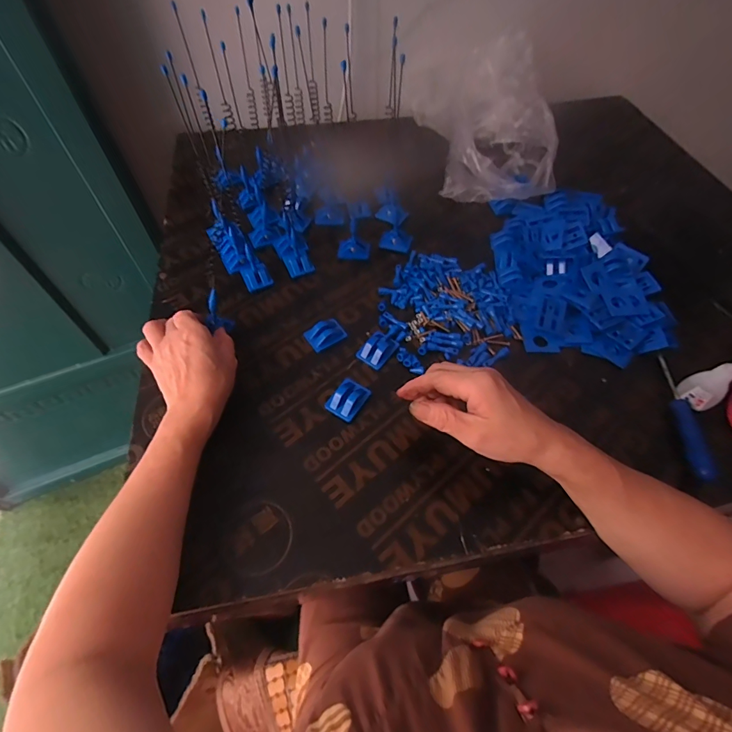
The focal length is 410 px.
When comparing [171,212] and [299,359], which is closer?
[299,359]

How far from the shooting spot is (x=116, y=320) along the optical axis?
866 mm

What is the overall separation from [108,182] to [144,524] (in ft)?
1.91

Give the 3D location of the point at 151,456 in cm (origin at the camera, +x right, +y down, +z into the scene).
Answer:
(-18.4, 7.8, 35.0)

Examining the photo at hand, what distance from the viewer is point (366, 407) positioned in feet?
1.44

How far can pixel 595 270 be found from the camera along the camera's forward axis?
0.52 meters

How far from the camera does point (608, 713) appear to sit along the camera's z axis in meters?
0.20

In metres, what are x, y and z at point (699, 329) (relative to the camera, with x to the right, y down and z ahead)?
(0.407, -0.045, 0.496)

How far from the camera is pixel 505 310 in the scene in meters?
0.51

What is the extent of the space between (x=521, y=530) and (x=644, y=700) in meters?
0.17

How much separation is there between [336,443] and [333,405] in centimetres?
4.1

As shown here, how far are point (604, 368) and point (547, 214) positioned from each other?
0.26 metres

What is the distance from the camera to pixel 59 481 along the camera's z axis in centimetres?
116.5

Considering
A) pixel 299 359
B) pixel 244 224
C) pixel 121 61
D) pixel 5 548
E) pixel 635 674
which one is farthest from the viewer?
pixel 5 548

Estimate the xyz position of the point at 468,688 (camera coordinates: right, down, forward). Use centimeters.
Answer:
(5.6, 17.7, 22.4)

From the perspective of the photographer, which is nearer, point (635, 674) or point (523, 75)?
point (635, 674)

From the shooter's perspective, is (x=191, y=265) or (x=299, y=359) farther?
(x=191, y=265)

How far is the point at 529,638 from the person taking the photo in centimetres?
26.6

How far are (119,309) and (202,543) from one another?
67.7 cm

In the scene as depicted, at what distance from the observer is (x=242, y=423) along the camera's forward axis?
16.99 inches

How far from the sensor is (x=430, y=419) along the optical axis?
33.9 centimetres

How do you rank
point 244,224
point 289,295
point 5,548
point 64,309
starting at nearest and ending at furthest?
1. point 289,295
2. point 244,224
3. point 64,309
4. point 5,548

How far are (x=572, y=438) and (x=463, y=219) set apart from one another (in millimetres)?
420
